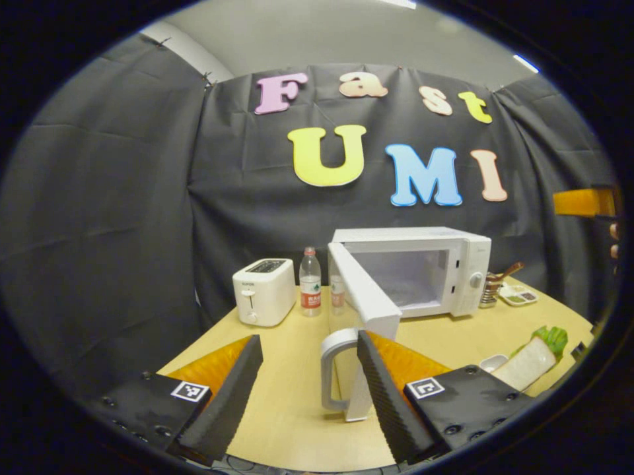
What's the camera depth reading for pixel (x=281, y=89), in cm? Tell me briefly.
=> Close to 85.7 centimeters.
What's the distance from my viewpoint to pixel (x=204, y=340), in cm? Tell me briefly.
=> 44.8 centimeters or so.
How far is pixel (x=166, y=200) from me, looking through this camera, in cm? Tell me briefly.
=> The depth is 70.8 centimeters.
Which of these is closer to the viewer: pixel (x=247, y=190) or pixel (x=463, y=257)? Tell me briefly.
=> That's pixel (x=463, y=257).
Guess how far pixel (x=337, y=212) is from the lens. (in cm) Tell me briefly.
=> Depth: 86.2 centimeters.
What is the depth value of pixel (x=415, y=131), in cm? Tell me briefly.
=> Approximately 81.2 centimeters.
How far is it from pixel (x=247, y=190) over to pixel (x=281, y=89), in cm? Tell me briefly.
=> I'd say 69.0 centimeters.
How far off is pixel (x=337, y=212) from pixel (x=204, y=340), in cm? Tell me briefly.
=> Just about 71.5 centimeters.
